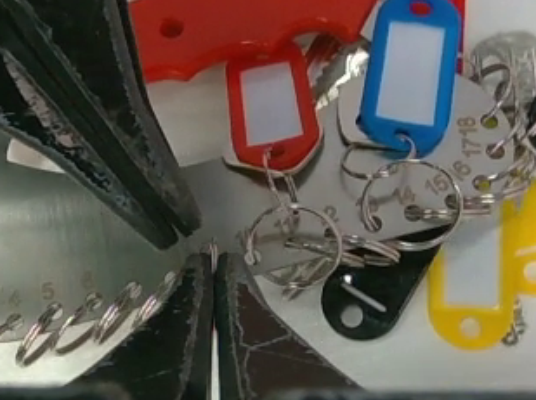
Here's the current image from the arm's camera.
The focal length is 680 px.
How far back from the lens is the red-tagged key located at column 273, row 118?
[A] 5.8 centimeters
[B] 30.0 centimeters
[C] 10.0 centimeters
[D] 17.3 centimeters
[D]
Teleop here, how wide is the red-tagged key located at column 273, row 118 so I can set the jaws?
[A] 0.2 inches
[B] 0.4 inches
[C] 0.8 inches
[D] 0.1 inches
[C]
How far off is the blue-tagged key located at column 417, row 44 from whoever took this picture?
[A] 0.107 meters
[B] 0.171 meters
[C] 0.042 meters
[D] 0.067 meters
[B]
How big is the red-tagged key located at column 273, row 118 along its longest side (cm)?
3.1 centimeters.
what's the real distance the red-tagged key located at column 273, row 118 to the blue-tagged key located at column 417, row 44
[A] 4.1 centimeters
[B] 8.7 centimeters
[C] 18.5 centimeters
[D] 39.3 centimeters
[A]
